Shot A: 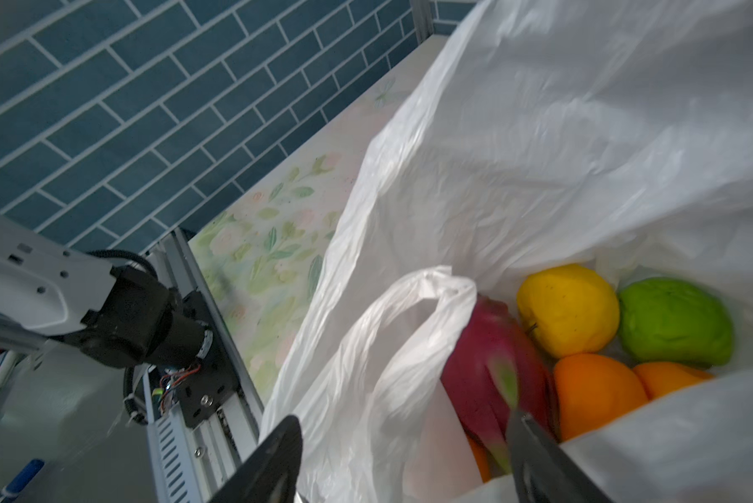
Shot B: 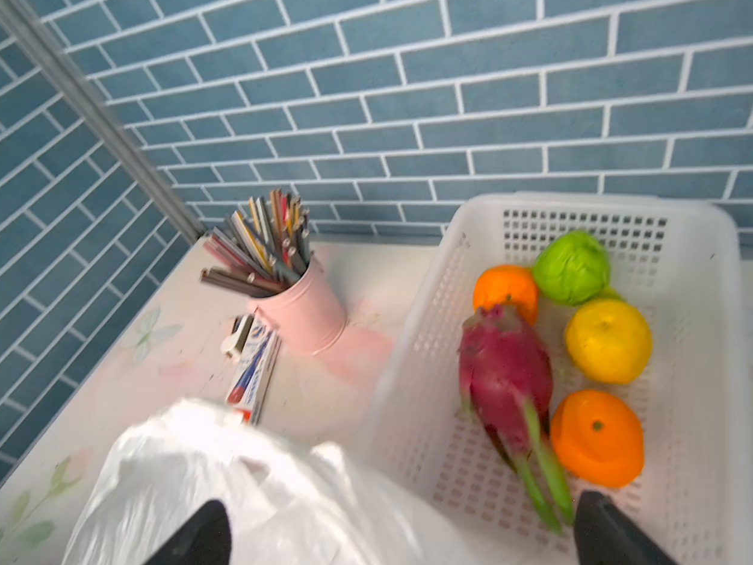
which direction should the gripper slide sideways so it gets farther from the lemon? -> left
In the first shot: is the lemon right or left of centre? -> right
